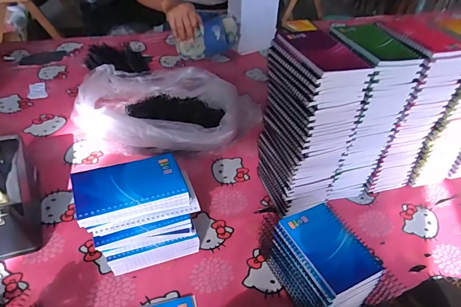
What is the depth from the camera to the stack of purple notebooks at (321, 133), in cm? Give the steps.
Opposite edges: (334, 37), (278, 211)
Real size across the view ≈ 30.5 cm
Size in the image = sqrt((334 - 278)^2 + (211 - 37)^2) = 183 px
Focal length ≈ 350 px
Distance from the camera = focal length * real size / size in the image = 350 * 30.5 / 183 = 58.3 cm
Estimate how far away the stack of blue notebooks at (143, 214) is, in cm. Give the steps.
Opposite edges: (78, 225), (198, 200)
Real size across the view ≈ 17.4 cm
Size in the image = sqrt((198 - 78)^2 + (225 - 200)^2) = 123 px
Distance from the camera = focal length * real size / size in the image = 350 * 17.4 / 123 = 49.5 cm
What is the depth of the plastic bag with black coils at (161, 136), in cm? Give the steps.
Opposite edges: (73, 109), (262, 111)
Real size across the view ≈ 41.4 cm
Size in the image = sqrt((262 - 73)^2 + (111 - 109)^2) = 189 px
Distance from the camera = focal length * real size / size in the image = 350 * 41.4 / 189 = 76.7 cm
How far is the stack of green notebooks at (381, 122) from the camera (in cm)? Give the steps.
Opposite edges: (358, 24), (356, 195)
Real size across the view ≈ 29.9 cm
Size in the image = sqrt((358 - 356)^2 + (195 - 24)^2) = 171 px
Distance from the camera = focal length * real size / size in the image = 350 * 29.9 / 171 = 61.2 cm
